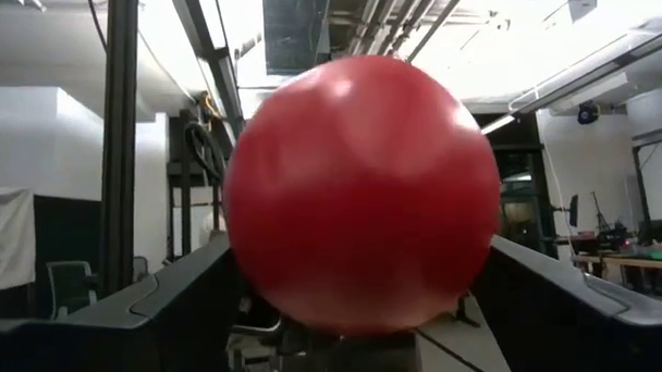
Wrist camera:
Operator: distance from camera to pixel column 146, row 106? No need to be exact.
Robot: Pixel column 146, row 106 sits about 12 ft away.
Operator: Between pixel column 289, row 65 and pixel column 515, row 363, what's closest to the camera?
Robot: Pixel column 515, row 363 is the nearer one.
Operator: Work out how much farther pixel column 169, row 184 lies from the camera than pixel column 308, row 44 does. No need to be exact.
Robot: By about 3 ft.
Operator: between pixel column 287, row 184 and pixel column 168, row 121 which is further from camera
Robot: Pixel column 168, row 121 is the more distant one.
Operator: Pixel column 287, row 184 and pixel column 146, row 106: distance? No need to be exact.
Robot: Close to 14 ft.
